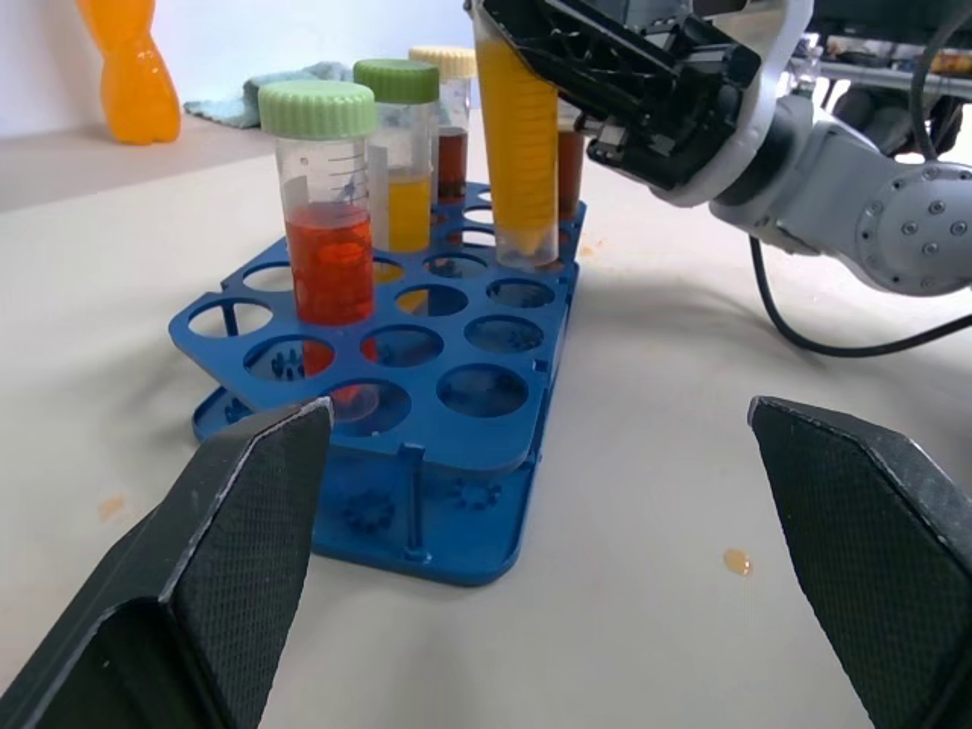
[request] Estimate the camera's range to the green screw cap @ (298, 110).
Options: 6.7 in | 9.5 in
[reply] 6.7 in
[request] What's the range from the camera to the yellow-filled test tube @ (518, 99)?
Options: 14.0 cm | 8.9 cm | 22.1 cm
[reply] 22.1 cm
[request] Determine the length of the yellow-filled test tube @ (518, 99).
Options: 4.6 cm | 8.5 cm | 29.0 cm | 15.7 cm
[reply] 8.5 cm
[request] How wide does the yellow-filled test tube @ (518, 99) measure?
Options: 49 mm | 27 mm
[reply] 27 mm
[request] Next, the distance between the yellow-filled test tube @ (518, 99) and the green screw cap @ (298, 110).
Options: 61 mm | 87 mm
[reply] 87 mm
